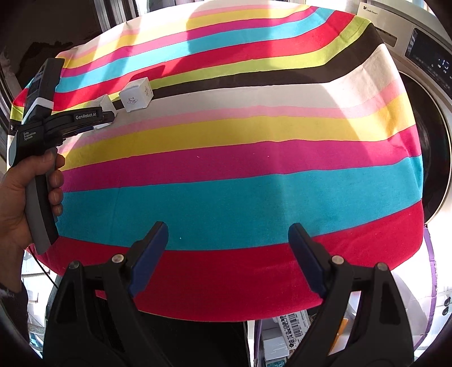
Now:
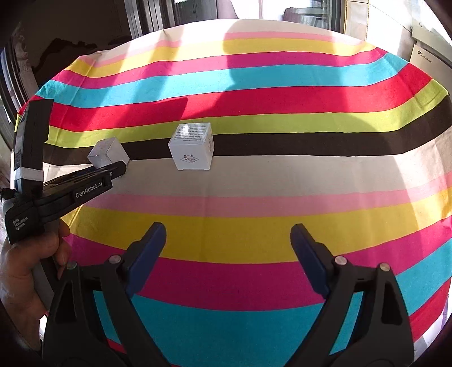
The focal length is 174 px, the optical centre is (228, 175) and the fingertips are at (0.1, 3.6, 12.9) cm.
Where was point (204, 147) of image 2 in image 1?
[140, 91]
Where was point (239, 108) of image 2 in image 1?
[177, 69]
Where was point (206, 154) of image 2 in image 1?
[143, 96]
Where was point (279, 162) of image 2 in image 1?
[197, 94]
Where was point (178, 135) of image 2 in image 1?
[125, 87]
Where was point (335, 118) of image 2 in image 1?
[256, 62]
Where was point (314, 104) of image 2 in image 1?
[239, 56]
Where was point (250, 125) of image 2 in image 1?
[183, 78]
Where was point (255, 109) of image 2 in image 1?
[190, 67]
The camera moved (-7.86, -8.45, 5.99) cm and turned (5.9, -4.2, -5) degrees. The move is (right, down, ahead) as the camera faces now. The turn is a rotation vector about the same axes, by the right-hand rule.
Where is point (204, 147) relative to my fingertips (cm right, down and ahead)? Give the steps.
Same point in image 1: (140, 91)
Lens distortion: too large to triangulate
Depth by eye ≈ 16.6 cm
Right of the camera = (x − centre x) × depth / focal length = (204 − 228) × 16.6 / 174 = -2.3 cm
Down from the camera = (y − centre y) × depth / focal length = (147 − 175) × 16.6 / 174 = -2.7 cm
From the fingertips = (right, down, depth) − fingertips = (-2.3, -2.7, 16.6) − (0.1, 3.6, 12.9) = (-2.4, -6.3, 3.7) cm
Between the fingers? no
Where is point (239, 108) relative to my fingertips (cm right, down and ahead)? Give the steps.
Same point in image 1: (177, 69)
Lens distortion: too large to triangulate
Depth by eye ≈ 26.4 cm
Right of the camera ≈ 1.6 cm
Down from the camera ≈ -10.8 cm
From the fingertips = (right, down, depth) − fingertips = (1.6, -10.8, 26.4) − (0.1, 3.6, 12.9) = (1.5, -14.4, 13.5) cm
Between the fingers? no
